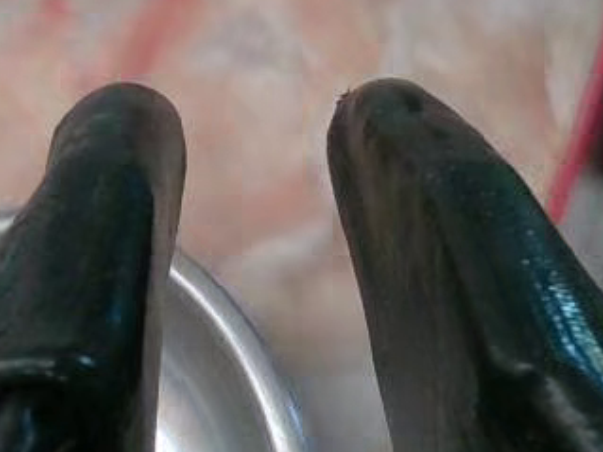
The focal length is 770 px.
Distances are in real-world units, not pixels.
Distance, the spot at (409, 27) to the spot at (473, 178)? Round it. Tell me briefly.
Around 7 inches.

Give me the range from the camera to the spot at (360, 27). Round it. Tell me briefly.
That's 10 inches.

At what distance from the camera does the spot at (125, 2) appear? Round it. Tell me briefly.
Depth: 12 inches.

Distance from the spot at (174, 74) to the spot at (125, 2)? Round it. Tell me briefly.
About 3 inches apart.

